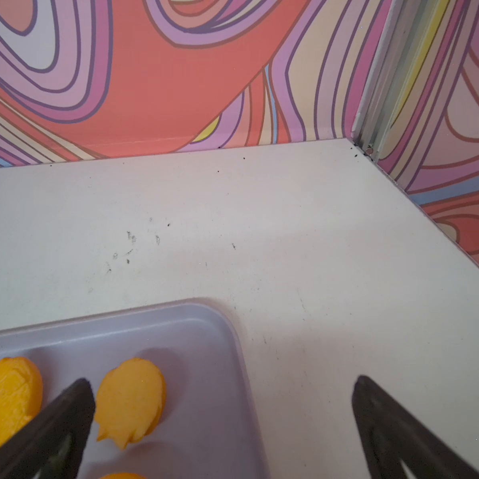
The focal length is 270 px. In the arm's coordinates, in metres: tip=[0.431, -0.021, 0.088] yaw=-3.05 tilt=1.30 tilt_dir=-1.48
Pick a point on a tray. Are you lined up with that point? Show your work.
Tray: pixel (203, 441)
Going straight down, the gripper lands at: (226, 452)
Gap right in the image ≈ -0.013 m
Gap up in the image ≈ 0.005 m
Image right, in the arm's axes = (cos(yaw), sin(yaw)) = (cos(-3.05), sin(-3.05)) = (-0.996, -0.091)
Image up, in the arm's axes = (-sin(yaw), cos(yaw)) = (0.091, -0.996)
Move = gap right × image right + gap up × image up = -0.013 × (-0.996, -0.091) + 0.005 × (0.091, -0.996) = (0.013, -0.004) m
New position = tip + move = (0.431, -0.021) + (0.013, -0.004) = (0.444, -0.025) m
Distance to move = √(0.013² + (-0.004)²) = 0.014 m
Lined up (within 0.02 m)? 0.014 < 0.02, so yes
